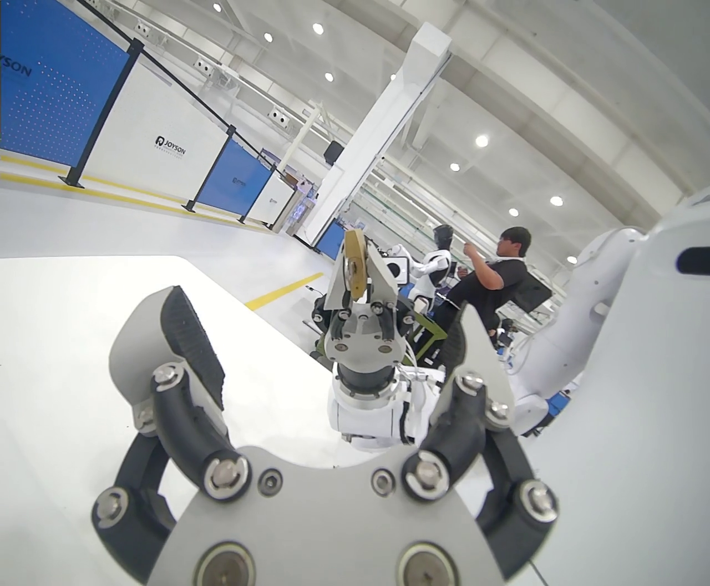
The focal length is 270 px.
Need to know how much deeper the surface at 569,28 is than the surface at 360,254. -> 3.75 m
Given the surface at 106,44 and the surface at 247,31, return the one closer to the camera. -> the surface at 106,44
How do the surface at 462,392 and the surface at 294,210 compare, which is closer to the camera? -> the surface at 462,392
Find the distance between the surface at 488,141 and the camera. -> 5.94 m
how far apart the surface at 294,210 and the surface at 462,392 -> 7.26 m
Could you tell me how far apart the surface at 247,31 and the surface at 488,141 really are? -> 6.77 m
